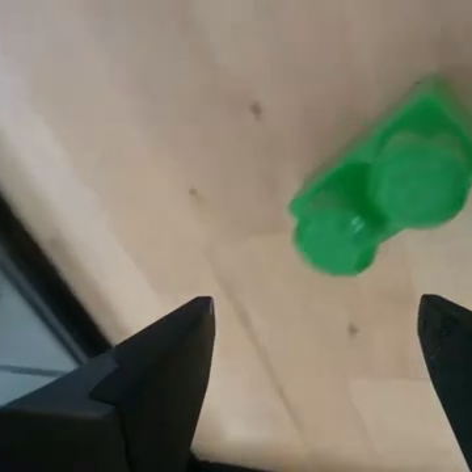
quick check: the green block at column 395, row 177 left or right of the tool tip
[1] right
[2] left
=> 1
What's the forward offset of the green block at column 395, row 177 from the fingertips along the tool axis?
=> 1.1 cm
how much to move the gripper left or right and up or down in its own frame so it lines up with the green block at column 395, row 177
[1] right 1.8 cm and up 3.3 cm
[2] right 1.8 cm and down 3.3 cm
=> 1
